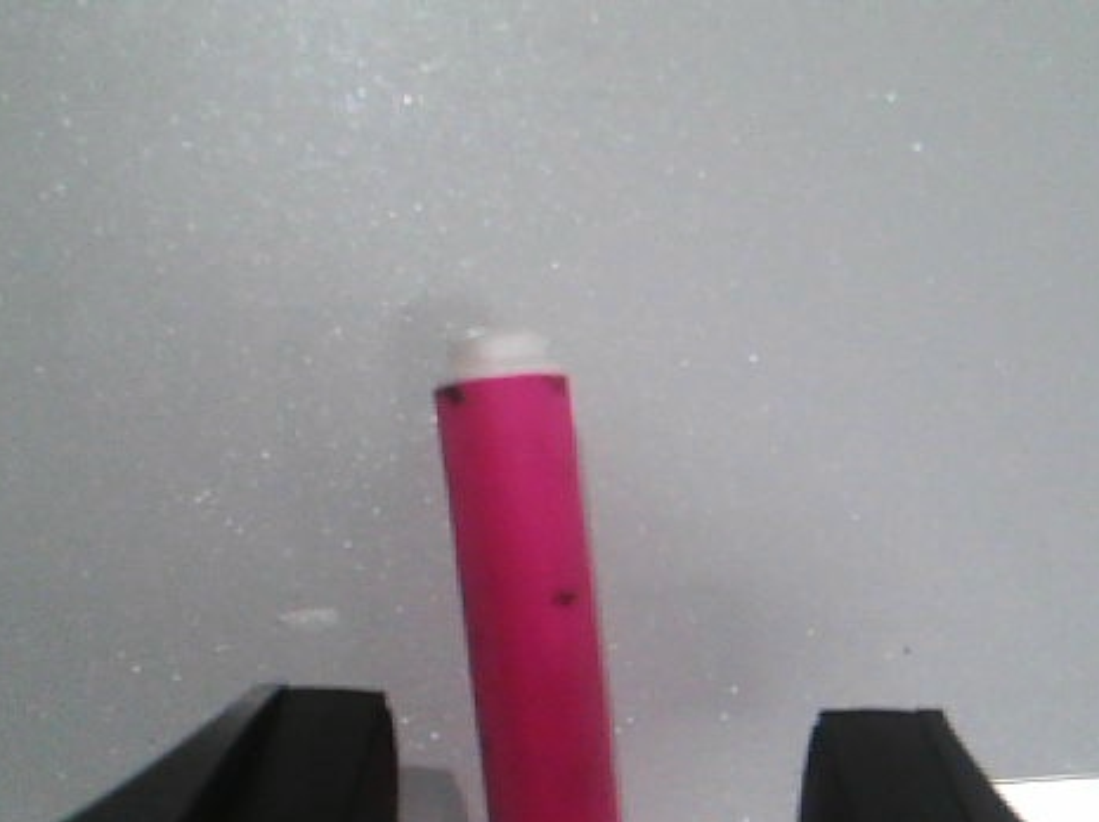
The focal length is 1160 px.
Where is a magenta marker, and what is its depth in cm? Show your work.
Position in the image: (504, 419)
Endpoints: (484, 744), (608, 728)
Size in pixels = √((608 - 484)² + (744 - 728)²) = 125 px
Physical size ≈ 1.5 cm
Distance from the camera = focal length × physical size / size in pixels = 1160 × 1.5 / 125 = 13.9 cm
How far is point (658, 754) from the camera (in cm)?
14.8
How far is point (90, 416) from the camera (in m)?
0.141
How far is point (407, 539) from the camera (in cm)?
14.5
